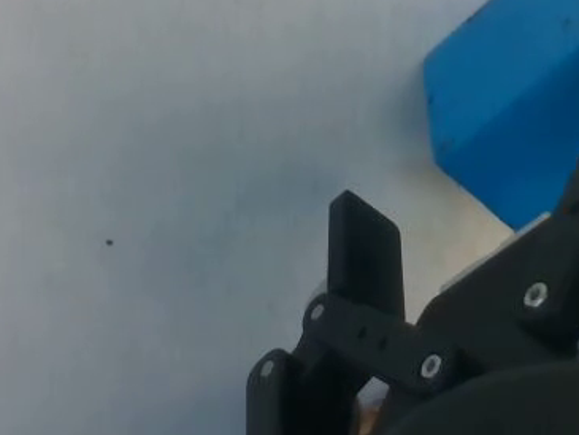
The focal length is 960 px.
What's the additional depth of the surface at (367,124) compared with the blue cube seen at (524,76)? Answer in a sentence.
Along the viewing axis, the surface at (367,124) lies beyond the blue cube seen at (524,76) by 6.6 centimeters.

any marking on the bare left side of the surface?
a small dark speck

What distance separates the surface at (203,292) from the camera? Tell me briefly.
The depth of the surface at (203,292) is 32.6 centimeters.

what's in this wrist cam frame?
A black jointed gripper reaches in from the lower right over a pale surface, with a solid angular object partly in view at the top right.

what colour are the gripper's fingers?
black

